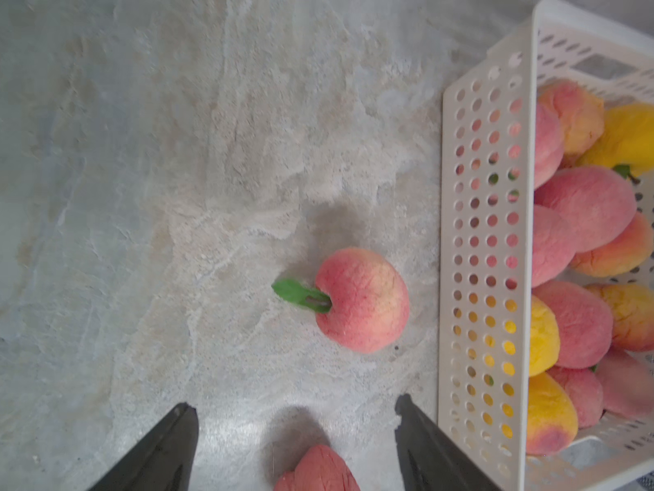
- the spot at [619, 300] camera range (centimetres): 29.7
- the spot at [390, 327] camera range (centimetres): 17.4
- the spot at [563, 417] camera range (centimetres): 23.7
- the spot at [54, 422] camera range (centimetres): 14.8
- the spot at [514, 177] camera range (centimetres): 21.2
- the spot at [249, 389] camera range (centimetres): 19.8
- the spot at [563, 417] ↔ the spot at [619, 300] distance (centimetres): 13.8
